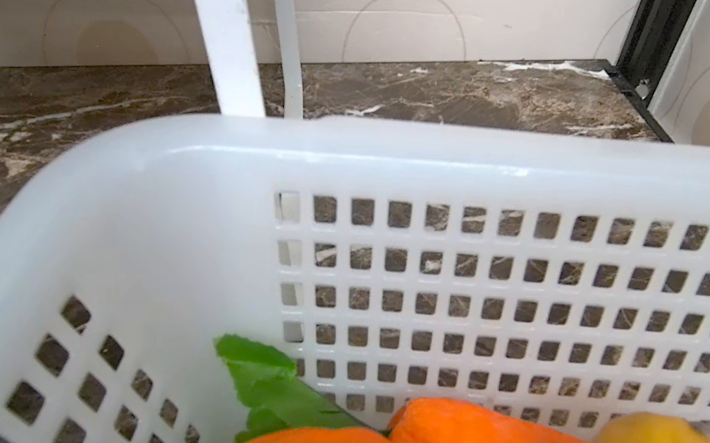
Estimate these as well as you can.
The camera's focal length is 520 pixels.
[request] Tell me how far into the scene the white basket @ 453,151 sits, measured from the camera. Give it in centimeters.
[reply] It's 14 centimeters away.
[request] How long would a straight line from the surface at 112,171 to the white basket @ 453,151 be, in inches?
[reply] Roughly 3 inches in a straight line.
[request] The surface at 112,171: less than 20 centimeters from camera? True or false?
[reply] True.
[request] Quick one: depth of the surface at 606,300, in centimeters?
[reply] That's 15 centimeters.
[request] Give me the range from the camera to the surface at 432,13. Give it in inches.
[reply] 17 inches from the camera.
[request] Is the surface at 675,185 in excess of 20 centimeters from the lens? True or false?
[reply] False.
